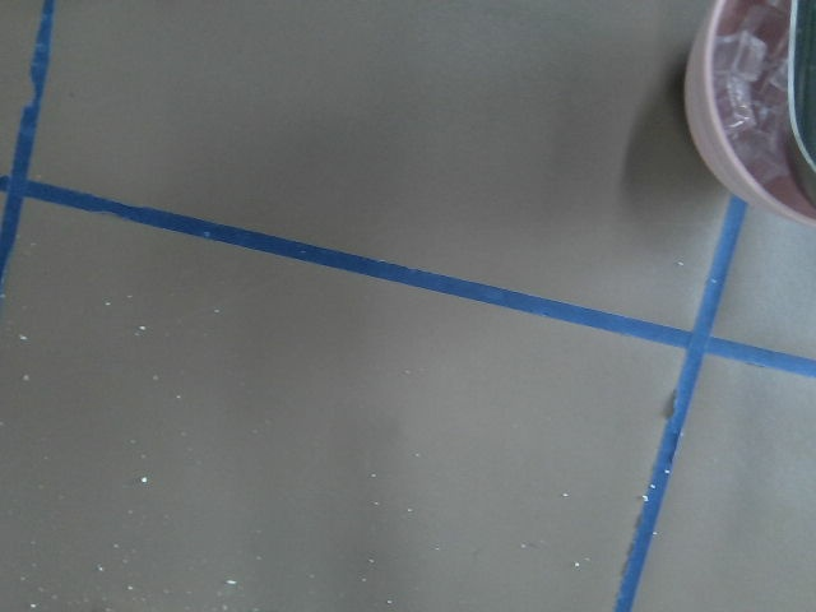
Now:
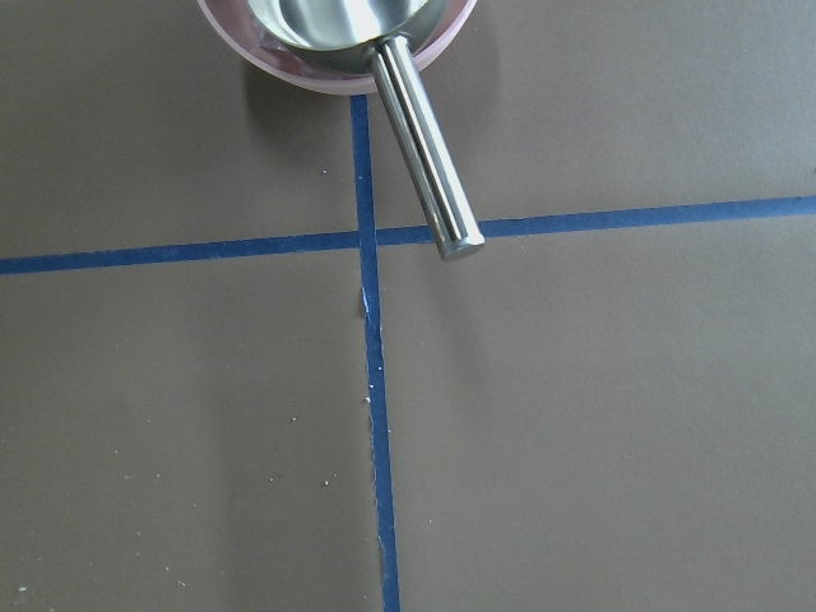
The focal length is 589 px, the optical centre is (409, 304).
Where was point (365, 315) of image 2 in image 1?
[670, 416]
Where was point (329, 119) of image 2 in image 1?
[703, 212]
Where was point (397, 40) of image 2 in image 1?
out of view
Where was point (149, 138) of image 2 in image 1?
[510, 169]
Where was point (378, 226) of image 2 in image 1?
[713, 333]
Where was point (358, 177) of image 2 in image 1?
[711, 280]
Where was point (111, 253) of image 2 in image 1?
[431, 275]
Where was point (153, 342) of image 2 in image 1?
[447, 378]
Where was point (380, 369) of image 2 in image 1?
[667, 472]
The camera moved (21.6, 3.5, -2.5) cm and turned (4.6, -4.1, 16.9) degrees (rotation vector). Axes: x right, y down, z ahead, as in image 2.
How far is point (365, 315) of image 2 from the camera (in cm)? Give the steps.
In image 1: (670, 416)
Lens distortion: small
With the camera's turn undone = (670, 416) rotated by (-4.6, 4.1, -16.9) degrees = (756, 378)
Shift in x = 756 - 365 = 391 px
Pixels from centre = 756 - 409 = 347 px
Depth = (focal length * move right - pixels from centre * move ahead) / shift = (589 * 21.6 - 347 * (-2.5)) / 391 = (12722.4 - (-867.5)) / 391 = 13589.9 / 391 = 34.8 cm
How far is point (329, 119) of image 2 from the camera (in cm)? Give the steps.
In image 1: (703, 212)
Lens distortion: small
With the camera's turn undone = (703, 212) rotated by (-4.6, 4.1, -16.9) degrees = (718, 168)
Shift in x = 718 - 329 = 389 px
Pixels from centre = 718 - 409 = 309 px
Depth = (focal length * move right - pixels from centre * move ahead) / shift = (589 * 21.6 - 309 * (-2.5)) / 389 = (12722.4 - (-772.5)) / 389 = 13494.9 / 389 = 34.7 cm
